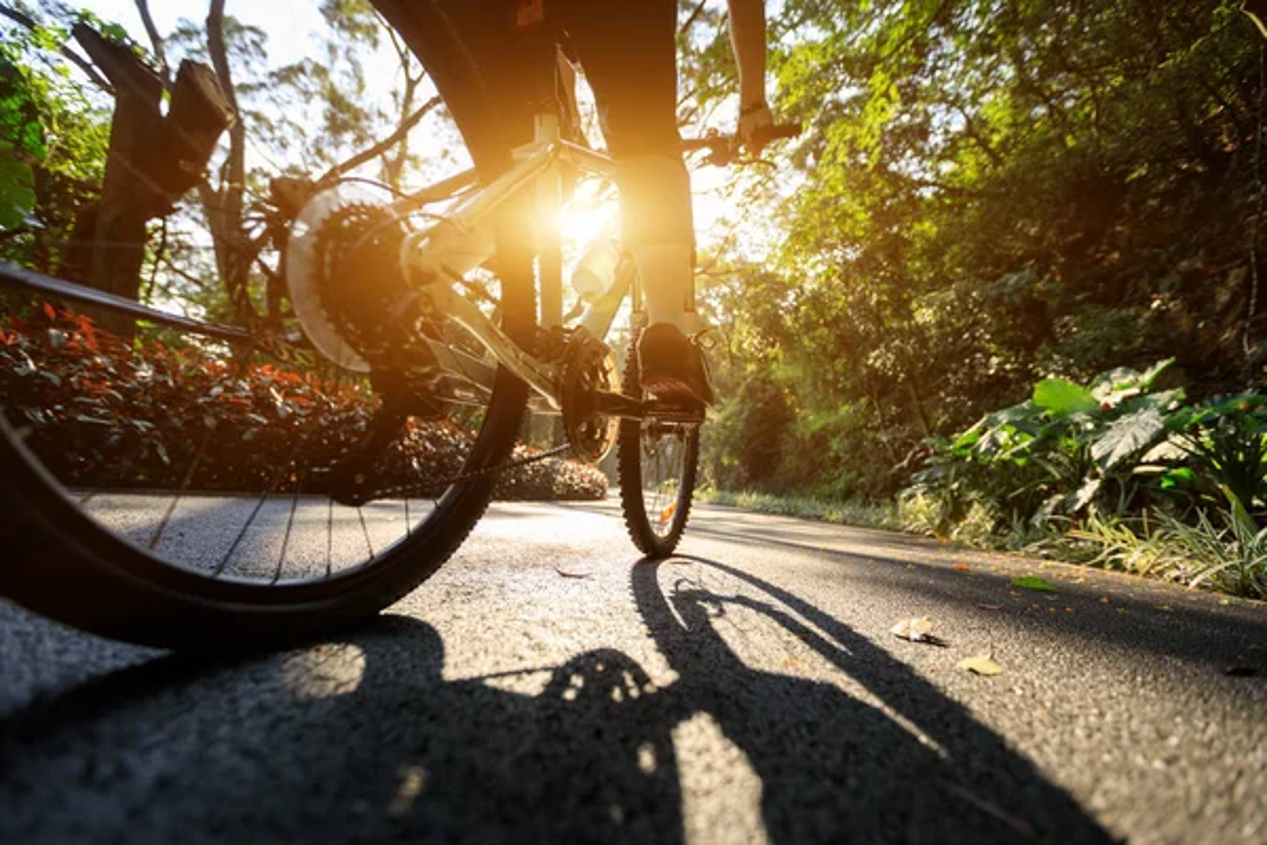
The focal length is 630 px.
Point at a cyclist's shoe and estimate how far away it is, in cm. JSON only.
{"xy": [674, 366], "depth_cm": 121.0}
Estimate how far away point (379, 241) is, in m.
0.791
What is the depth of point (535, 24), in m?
1.026
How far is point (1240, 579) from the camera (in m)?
1.473
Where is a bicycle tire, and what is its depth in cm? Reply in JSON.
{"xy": [634, 467], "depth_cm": 130.9}
